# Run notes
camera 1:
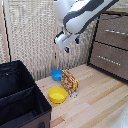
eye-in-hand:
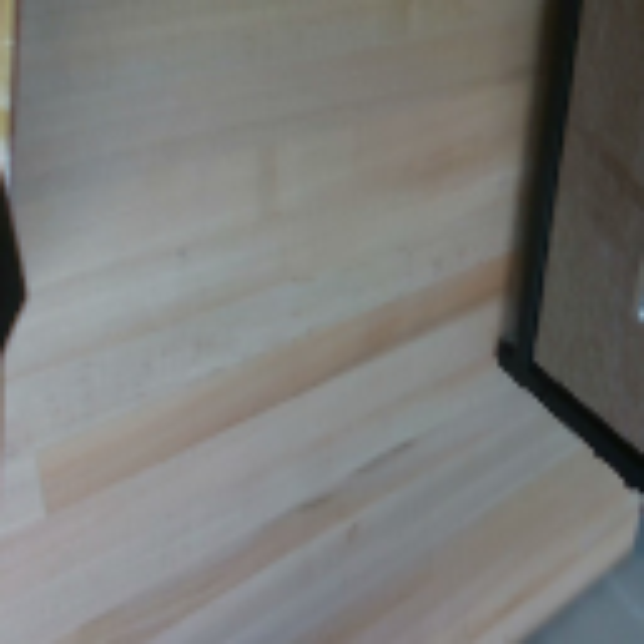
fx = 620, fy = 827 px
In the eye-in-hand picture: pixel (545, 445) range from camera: 63 cm
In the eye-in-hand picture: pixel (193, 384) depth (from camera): 41 cm
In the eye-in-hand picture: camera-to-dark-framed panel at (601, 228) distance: 46 cm
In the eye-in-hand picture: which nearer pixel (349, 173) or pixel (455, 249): pixel (349, 173)
